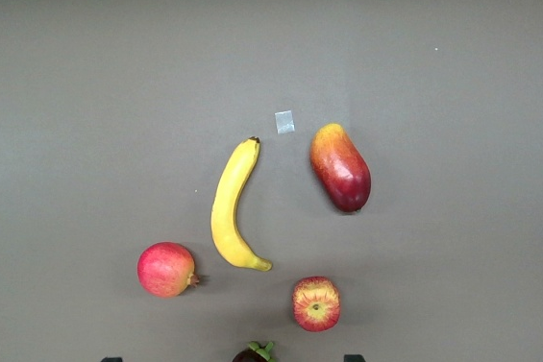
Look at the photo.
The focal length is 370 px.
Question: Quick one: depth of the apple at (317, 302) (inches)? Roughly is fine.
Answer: 19 in

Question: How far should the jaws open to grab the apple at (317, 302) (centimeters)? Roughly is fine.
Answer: 6 cm

